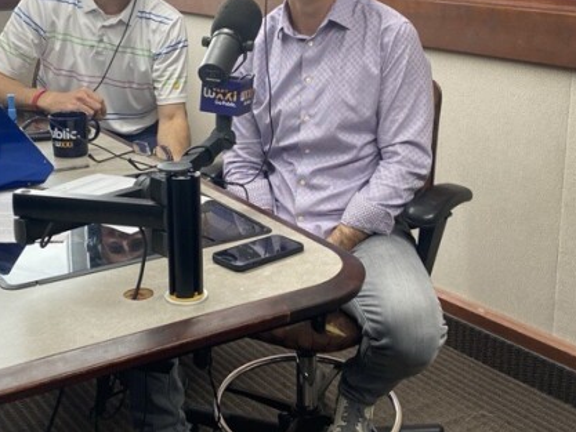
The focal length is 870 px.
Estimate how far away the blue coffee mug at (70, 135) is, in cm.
199.7
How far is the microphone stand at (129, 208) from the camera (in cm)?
124.4
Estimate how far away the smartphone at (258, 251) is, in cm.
140.7
